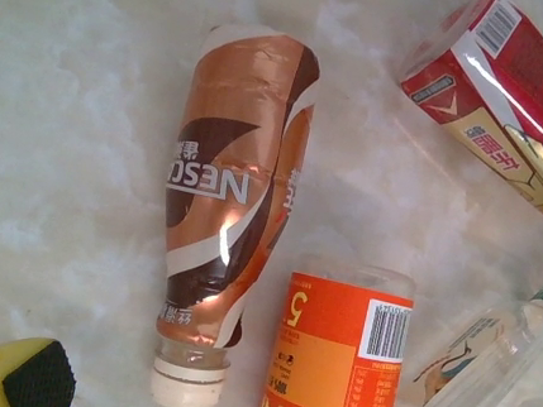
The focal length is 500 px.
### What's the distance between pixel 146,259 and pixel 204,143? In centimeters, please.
7 cm

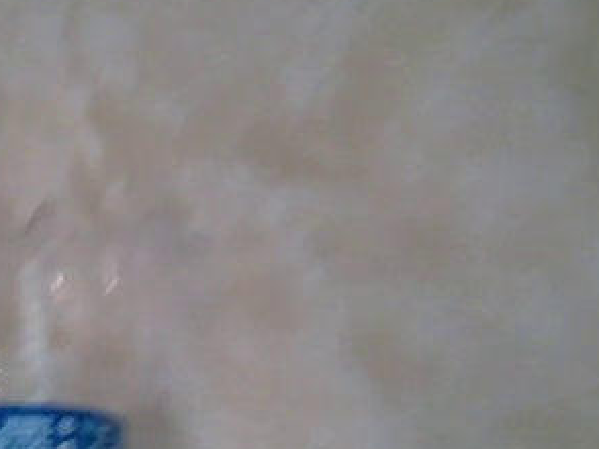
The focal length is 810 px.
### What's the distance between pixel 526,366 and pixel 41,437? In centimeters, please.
16 cm

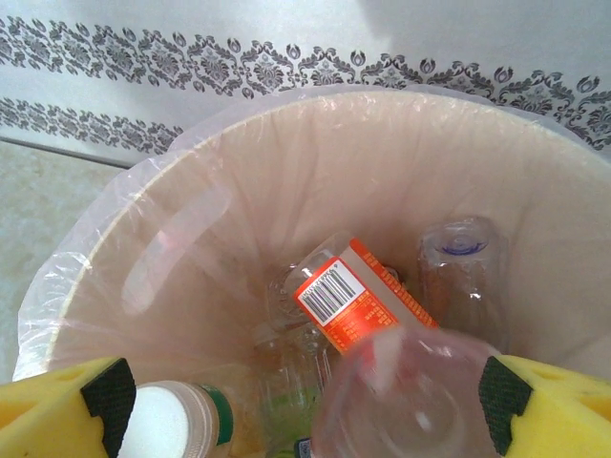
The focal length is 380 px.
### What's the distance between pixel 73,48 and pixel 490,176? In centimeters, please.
46 cm

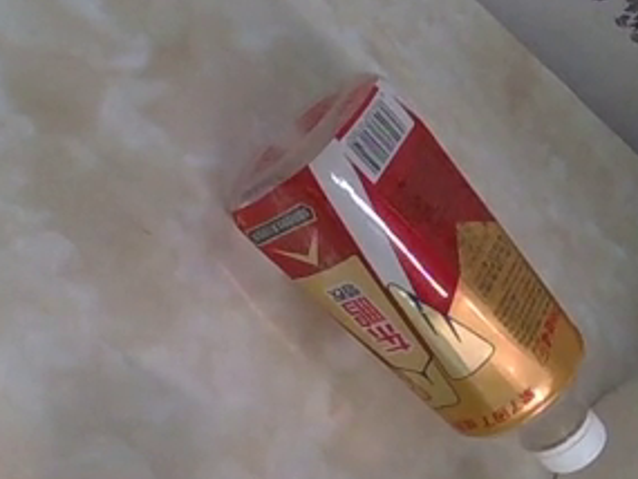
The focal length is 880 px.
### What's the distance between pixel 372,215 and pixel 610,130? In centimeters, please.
27 cm

